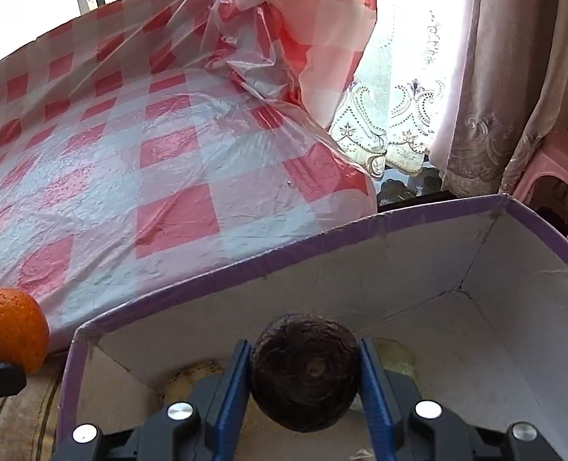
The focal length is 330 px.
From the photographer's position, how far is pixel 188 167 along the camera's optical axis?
255 millimetres

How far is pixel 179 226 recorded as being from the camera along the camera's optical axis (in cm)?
20.7

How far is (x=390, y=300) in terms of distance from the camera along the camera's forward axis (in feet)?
0.819

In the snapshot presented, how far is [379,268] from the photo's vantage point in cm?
21.7

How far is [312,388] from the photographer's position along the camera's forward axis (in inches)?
3.84

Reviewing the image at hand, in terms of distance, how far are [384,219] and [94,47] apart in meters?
0.639

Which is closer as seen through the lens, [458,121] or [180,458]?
[180,458]

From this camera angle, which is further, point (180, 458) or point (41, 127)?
point (41, 127)

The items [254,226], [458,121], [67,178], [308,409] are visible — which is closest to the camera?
[308,409]

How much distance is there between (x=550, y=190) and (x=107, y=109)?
150.5 cm

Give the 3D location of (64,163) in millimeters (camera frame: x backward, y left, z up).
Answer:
(-310, 250, 83)

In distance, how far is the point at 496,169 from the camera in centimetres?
90.3

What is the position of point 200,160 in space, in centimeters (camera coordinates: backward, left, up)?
(-26.0, 6.9, 5.8)

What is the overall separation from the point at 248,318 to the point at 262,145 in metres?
0.141

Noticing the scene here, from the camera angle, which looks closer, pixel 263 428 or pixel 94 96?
pixel 263 428

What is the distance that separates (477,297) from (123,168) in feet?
1.119

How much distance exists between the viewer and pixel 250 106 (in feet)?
1.073

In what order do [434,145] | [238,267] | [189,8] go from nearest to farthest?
[238,267] < [189,8] < [434,145]

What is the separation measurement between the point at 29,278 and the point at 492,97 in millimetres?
1045

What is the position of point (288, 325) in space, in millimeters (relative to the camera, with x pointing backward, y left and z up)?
(-106, -1, -31)

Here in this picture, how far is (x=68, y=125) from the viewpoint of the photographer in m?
0.408

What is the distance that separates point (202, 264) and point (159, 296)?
0.102ft

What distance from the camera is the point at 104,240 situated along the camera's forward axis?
207 mm
